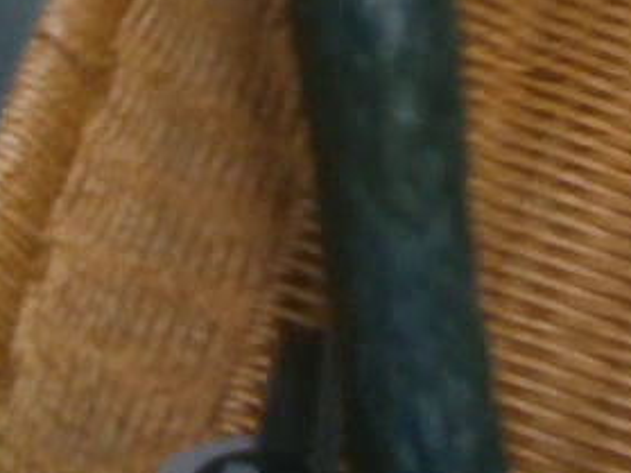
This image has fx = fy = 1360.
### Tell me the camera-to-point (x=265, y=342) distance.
326 mm

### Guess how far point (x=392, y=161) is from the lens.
268 mm

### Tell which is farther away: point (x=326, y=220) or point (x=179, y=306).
point (x=179, y=306)

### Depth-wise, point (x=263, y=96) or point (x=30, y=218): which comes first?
point (x=30, y=218)

